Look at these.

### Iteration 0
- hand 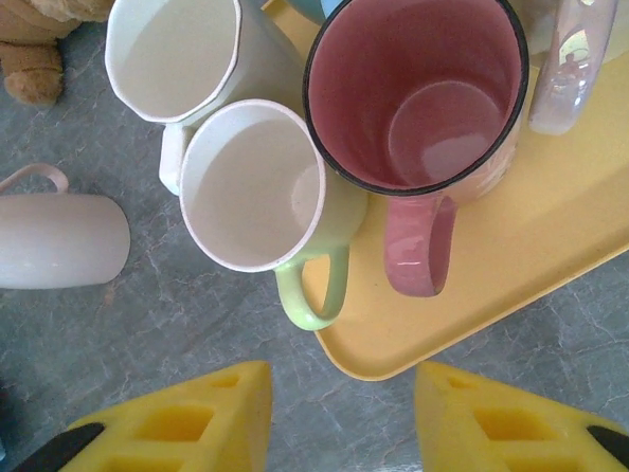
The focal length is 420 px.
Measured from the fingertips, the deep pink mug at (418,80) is twenty centimetres away.
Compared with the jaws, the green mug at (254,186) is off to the left.

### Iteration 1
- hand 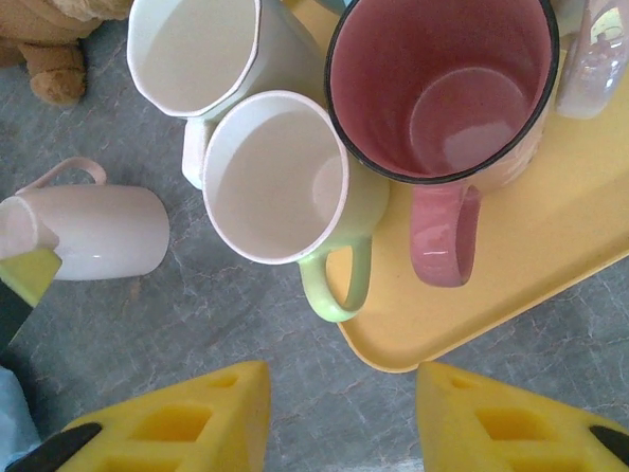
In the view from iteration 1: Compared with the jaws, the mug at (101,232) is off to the left.
